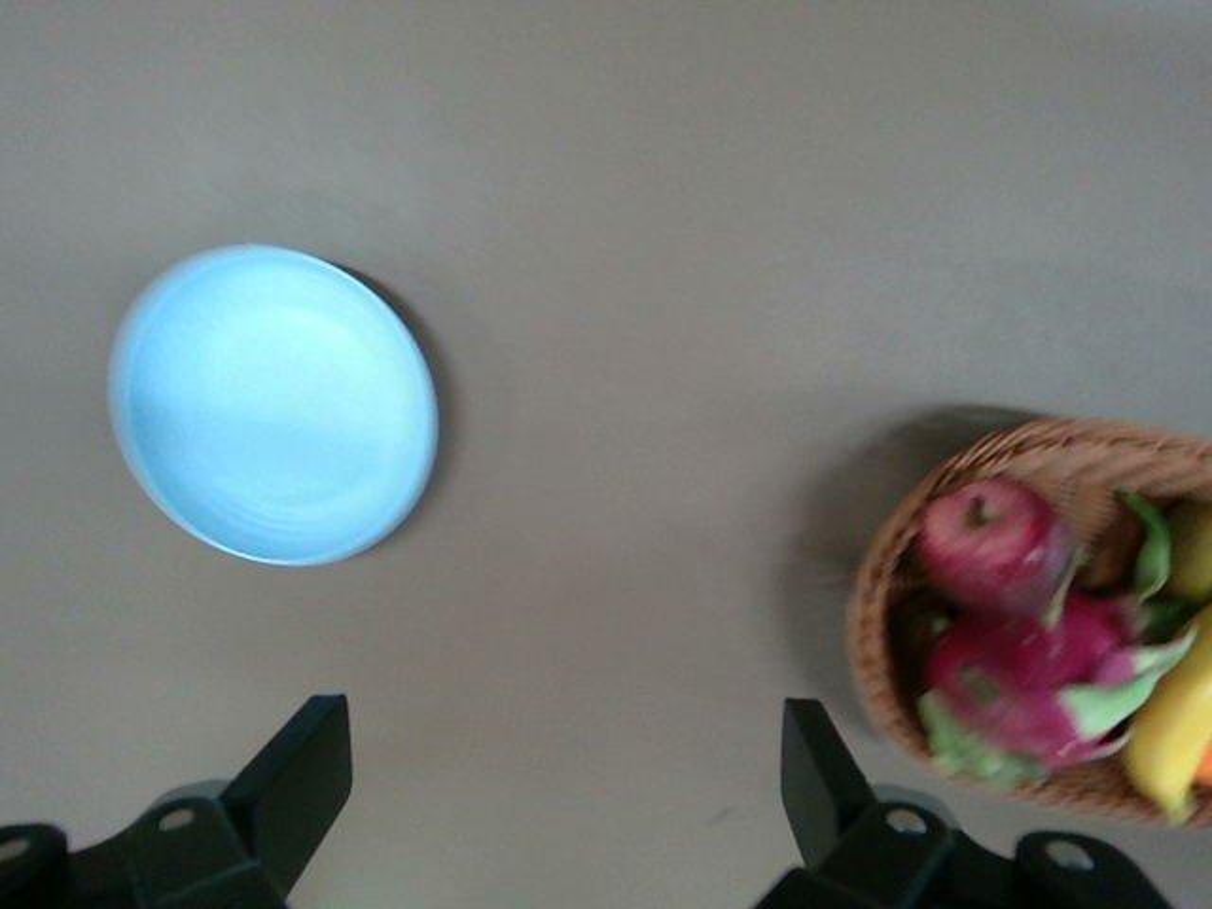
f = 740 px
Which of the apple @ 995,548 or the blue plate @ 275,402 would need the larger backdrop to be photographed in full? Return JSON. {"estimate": "the blue plate"}
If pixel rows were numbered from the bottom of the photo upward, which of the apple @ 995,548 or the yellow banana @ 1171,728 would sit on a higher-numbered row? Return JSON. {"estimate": "the apple"}
